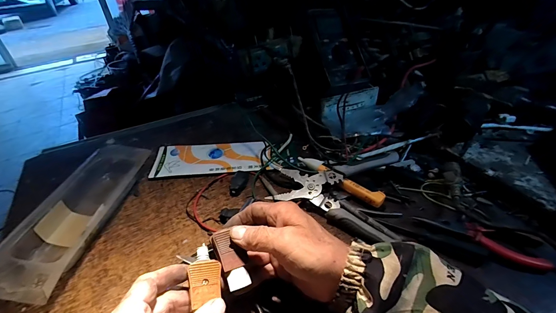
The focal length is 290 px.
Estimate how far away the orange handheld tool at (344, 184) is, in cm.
44.1
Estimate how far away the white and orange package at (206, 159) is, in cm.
50.7
